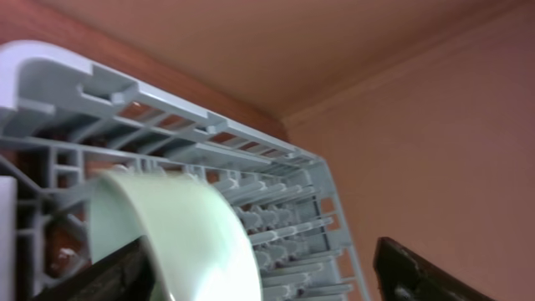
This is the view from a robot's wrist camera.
how much sideways and how much vertical for the gripper to target the large grey plastic lattice crate at (x=86, y=118)
Answer in mm. 123 mm left, 14 mm up
